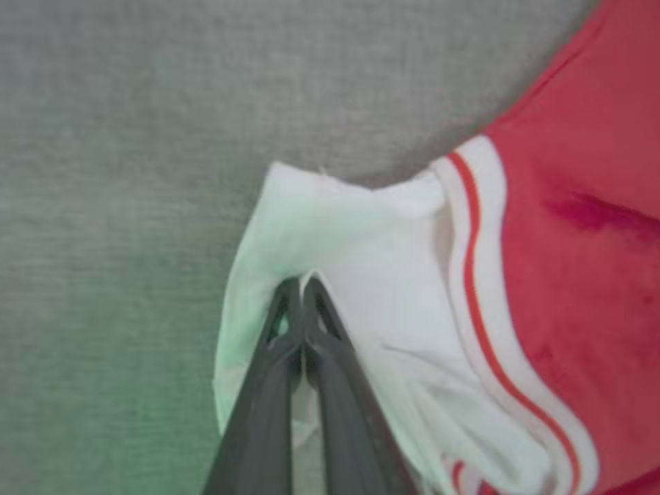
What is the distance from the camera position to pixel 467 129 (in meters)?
0.12

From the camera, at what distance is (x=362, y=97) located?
11.6cm

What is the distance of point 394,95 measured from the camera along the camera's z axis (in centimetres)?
11.9

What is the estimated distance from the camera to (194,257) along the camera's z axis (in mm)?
107

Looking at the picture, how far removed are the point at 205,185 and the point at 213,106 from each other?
0.03 meters

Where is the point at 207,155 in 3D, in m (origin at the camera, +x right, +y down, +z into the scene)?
(-0.041, -0.030, 0.107)

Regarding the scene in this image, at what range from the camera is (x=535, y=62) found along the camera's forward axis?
12.9 cm

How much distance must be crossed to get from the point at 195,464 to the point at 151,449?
15 mm

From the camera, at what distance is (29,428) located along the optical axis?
0.09 meters

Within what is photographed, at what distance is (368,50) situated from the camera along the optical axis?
0.12m

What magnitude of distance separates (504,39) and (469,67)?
0.061 ft

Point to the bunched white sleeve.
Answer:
(359,241)

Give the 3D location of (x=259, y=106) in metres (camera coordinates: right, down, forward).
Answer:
(-0.024, -0.048, 0.110)

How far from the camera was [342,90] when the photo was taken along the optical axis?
0.12 m

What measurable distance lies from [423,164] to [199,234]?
81mm
